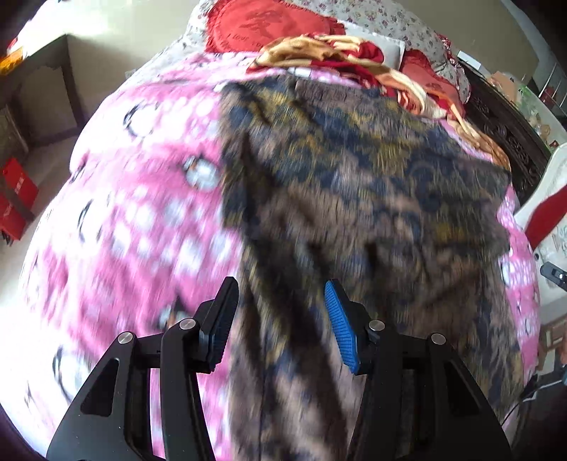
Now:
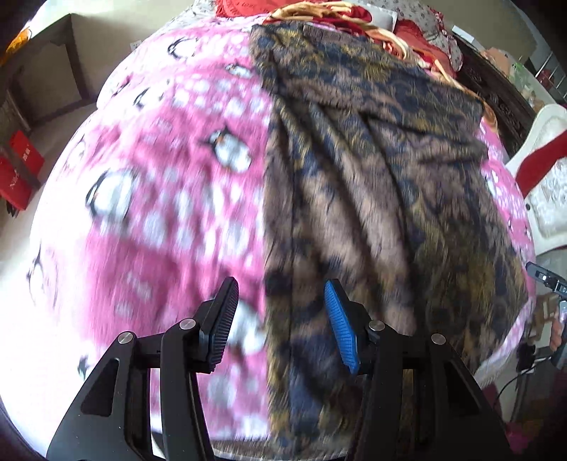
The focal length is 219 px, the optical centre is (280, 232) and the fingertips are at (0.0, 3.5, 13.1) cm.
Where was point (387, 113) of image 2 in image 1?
[403, 228]
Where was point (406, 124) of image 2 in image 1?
[425, 239]
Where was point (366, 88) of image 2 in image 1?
[379, 193]
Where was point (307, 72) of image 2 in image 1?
[297, 171]
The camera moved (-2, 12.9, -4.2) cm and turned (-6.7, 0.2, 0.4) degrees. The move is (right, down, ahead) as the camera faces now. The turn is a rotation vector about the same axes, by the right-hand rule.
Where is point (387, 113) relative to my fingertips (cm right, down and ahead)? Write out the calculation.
Same point in image 1: (403, 228)
Lens distortion: too large to triangulate
Estimated depth ≈ 22.8 cm
Right of the camera ≈ 13.8 cm
Down from the camera ≈ -15.3 cm
Offset = (right, down, depth) - fingertips = (13.8, -15.3, 22.8) - (0.0, 3.5, 13.1) = (13.8, -18.8, 9.7) cm
Between the fingers? no
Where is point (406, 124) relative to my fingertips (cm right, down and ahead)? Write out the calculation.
Same point in image 1: (425, 239)
Lens distortion: too large to triangulate
Estimated depth ≈ 23.2 cm
Right of the camera ≈ 16.8 cm
Down from the camera ≈ -14.4 cm
Offset = (right, down, depth) - fingertips = (16.8, -14.4, 23.2) - (0.0, 3.5, 13.1) = (16.8, -17.9, 10.1) cm
Between the fingers? no
